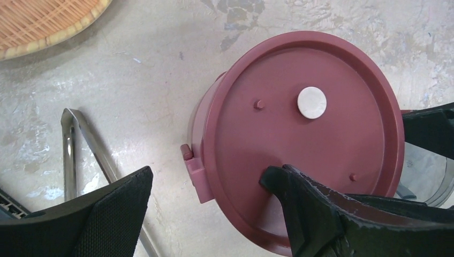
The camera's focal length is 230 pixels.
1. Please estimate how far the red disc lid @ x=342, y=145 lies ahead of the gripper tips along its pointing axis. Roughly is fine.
0.02 m
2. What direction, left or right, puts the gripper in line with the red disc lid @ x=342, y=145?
right
